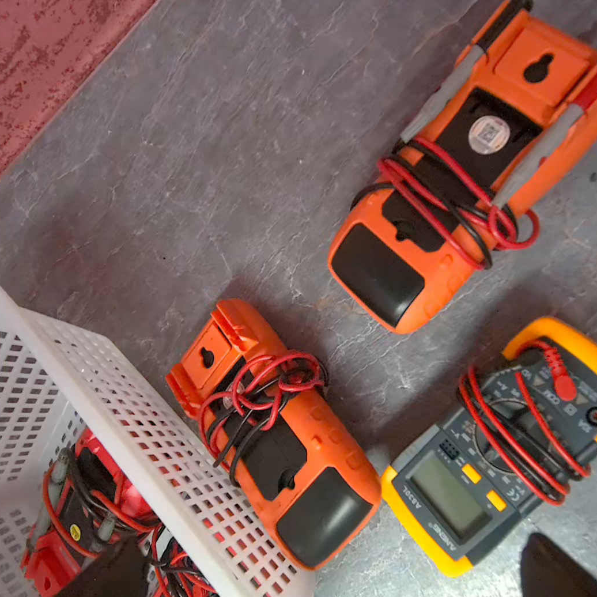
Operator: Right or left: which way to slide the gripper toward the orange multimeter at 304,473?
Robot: left
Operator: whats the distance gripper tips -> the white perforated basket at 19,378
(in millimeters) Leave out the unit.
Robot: 367
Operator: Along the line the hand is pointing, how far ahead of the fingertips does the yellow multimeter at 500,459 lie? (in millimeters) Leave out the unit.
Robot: 96
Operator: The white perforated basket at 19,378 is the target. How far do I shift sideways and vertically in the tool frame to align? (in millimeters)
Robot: 273 to the left / 94 down
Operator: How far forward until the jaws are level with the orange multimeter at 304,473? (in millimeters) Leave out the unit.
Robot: 110
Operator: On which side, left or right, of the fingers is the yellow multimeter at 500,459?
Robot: right
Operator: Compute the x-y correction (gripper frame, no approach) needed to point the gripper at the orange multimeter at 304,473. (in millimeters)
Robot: 15 to the left / 82 down
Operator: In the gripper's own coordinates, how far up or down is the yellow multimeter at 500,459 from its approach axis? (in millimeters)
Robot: 58 down
